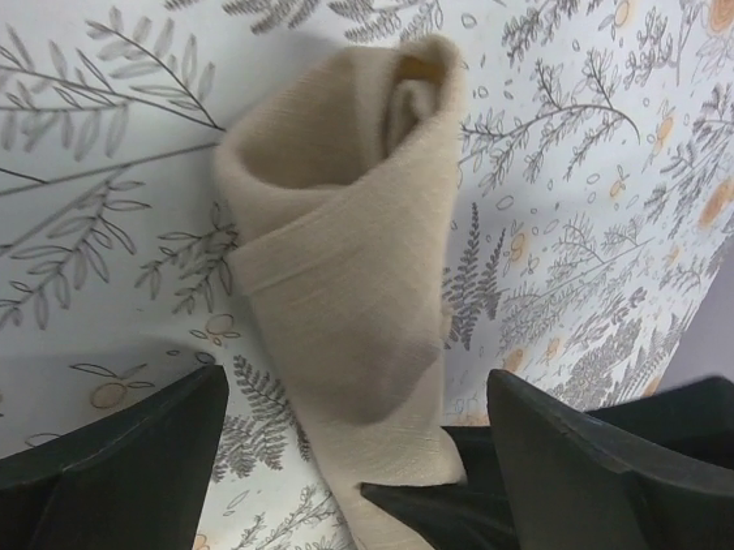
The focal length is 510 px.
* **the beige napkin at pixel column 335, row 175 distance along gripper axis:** 3 cm
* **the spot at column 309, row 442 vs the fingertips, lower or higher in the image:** lower
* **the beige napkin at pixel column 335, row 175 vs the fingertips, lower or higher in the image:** higher
